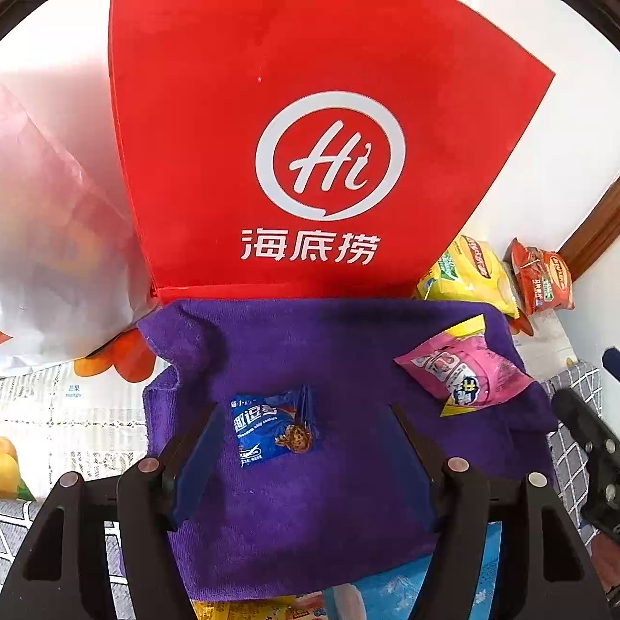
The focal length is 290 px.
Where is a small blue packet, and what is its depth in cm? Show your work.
Position in the image: (272, 427)
Opposite edges: (234, 431), (314, 419)
Size in pixels = sqrt((314 - 234)^2 + (431 - 419)^2) = 81 px
Actual size ≈ 5.7 cm
Depth = focal length * actual size / size in pixels = 290 * 5.7 / 81 = 20.4 cm
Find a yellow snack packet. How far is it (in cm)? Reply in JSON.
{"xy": [468, 272], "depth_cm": 29.4}
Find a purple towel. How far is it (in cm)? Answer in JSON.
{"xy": [290, 524], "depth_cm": 17.0}
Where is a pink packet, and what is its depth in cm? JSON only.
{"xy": [455, 365], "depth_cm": 21.2}
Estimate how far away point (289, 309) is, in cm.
23.4
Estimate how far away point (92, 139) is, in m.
0.153
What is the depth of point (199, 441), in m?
0.086
